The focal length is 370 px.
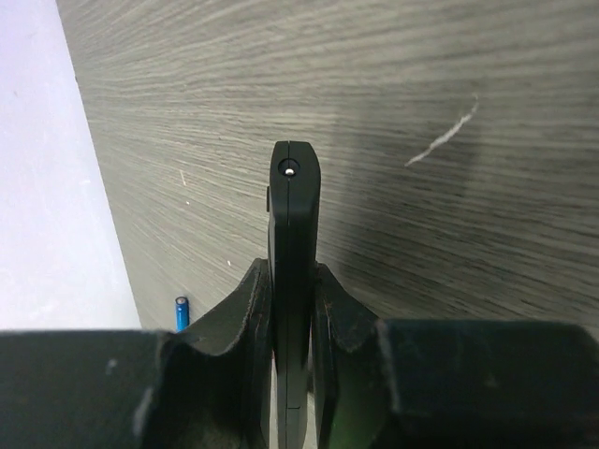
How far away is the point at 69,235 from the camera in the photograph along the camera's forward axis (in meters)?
0.477

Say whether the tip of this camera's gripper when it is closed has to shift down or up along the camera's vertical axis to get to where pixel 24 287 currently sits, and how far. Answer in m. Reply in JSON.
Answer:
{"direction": "down", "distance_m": 0.059}

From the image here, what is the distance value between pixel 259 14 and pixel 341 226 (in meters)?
0.089

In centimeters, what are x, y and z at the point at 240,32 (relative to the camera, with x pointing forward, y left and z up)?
(15.6, 2.6, 8.3)

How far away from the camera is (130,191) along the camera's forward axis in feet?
1.181

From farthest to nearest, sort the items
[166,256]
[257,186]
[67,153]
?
[67,153] → [166,256] → [257,186]

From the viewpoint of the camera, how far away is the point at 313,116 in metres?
0.137

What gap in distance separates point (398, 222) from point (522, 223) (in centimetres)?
3.8

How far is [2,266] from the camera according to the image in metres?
0.439

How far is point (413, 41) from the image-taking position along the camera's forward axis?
0.099 m

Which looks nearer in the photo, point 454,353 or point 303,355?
point 454,353

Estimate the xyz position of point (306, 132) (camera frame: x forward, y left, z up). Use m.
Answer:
(0.142, -0.002, 0.036)

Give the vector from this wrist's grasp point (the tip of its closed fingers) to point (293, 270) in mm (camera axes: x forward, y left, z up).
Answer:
(-51, -1, 6)

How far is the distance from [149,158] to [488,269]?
0.871 ft

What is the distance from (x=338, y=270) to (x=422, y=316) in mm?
40

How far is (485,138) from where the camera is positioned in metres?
0.092

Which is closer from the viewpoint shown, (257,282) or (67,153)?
(257,282)

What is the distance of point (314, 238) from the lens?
0.312ft

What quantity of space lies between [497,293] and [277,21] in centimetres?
12.0

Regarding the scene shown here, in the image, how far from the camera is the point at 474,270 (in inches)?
4.11

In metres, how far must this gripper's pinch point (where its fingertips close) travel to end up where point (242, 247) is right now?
0.069

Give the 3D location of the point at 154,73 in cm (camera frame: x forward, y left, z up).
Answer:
(23.6, 9.4, 9.9)

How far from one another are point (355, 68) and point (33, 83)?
0.450 metres

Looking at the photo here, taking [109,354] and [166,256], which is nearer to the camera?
[109,354]

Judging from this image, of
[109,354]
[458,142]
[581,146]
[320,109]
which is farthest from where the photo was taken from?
[320,109]

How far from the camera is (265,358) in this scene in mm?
84

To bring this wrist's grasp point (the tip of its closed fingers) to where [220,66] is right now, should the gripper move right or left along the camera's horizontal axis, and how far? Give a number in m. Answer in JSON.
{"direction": "left", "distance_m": 0.035}
